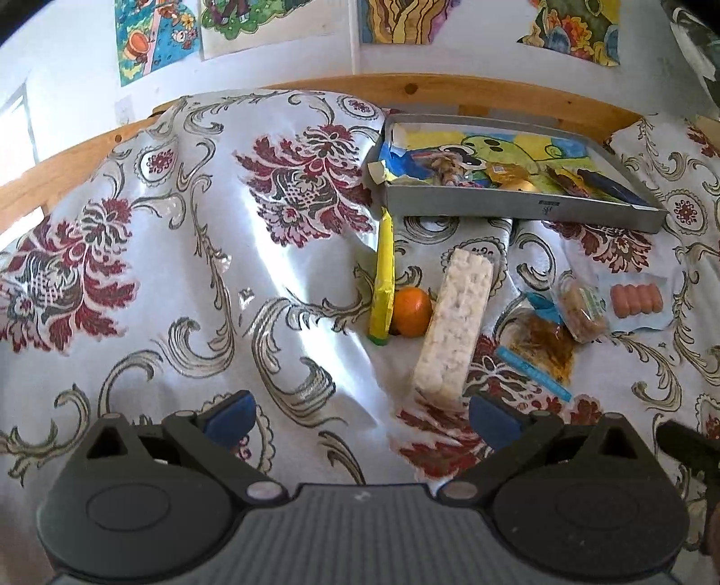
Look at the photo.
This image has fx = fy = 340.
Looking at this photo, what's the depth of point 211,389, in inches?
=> Approximately 8.1 inches.
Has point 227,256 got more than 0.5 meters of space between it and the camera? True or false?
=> False.
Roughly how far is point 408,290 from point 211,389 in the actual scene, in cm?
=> Approximately 16.1 centimeters.
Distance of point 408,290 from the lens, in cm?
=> Approximately 25.4 centimeters.
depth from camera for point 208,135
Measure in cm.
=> Approximately 30.2 centimeters.
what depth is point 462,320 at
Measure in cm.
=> Approximately 22.8 centimeters.
